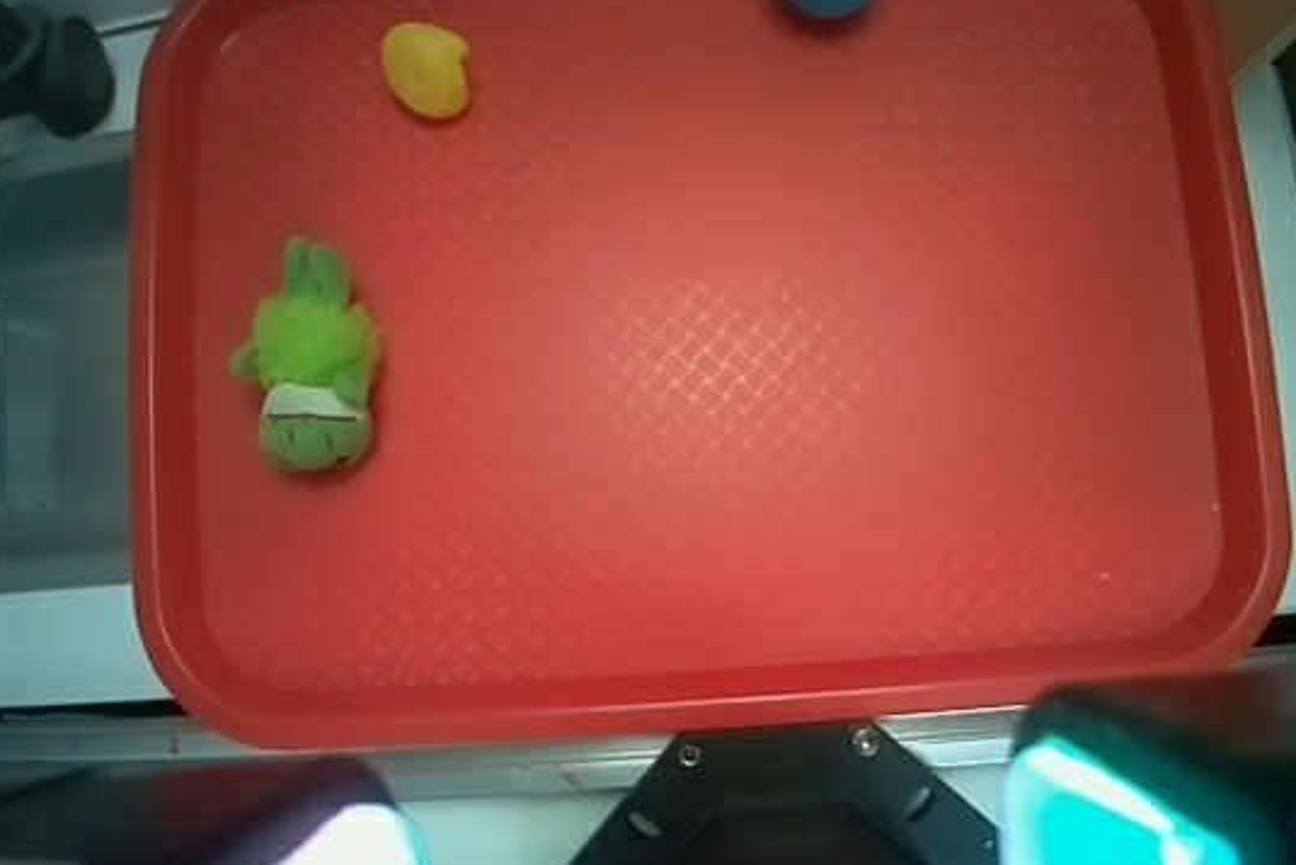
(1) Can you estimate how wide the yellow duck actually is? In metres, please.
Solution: roughly 0.030 m
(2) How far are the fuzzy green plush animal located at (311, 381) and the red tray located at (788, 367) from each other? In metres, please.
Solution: Just about 0.161 m.
